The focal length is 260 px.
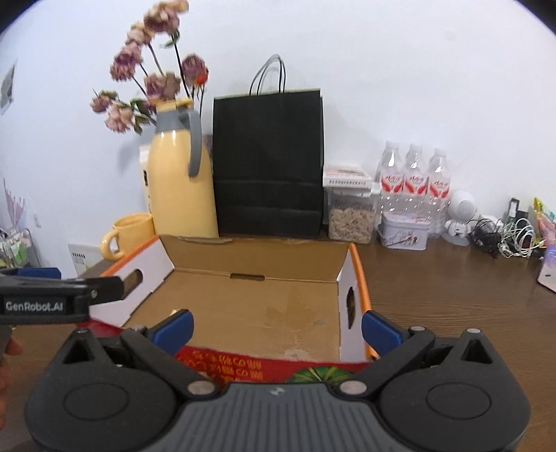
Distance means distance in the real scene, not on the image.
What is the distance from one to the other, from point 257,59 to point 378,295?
24.41 inches

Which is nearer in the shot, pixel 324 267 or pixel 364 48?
pixel 324 267

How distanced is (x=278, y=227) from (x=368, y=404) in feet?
1.806

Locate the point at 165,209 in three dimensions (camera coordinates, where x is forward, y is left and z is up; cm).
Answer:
(47.3, 22.3, 8.3)

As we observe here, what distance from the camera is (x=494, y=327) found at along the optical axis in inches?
10.57

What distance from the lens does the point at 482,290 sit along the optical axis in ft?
1.171

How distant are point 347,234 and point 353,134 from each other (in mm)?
254

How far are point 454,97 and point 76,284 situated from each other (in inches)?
30.32

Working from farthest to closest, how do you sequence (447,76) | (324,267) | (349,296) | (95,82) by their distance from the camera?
(95,82) → (447,76) → (324,267) → (349,296)

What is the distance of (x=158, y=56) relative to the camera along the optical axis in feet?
1.853

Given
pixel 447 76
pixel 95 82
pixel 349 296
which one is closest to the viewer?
pixel 349 296

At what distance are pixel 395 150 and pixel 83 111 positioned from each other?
1113mm

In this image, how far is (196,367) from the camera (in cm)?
20.4

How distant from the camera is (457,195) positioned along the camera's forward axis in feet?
1.698

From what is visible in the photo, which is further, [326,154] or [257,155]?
[326,154]

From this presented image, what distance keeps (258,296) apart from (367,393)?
1.088 ft

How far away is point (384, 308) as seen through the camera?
1.120 feet

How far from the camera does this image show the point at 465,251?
0.501m

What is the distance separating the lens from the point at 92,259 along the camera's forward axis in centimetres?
98.6

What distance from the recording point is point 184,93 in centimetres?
48.3

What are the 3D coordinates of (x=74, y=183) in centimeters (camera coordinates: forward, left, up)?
(84.7, 89.6, 29.8)

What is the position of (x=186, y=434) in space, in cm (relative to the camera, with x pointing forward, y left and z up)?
(3.9, 1.8, -3.6)

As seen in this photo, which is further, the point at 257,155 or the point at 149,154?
the point at 257,155
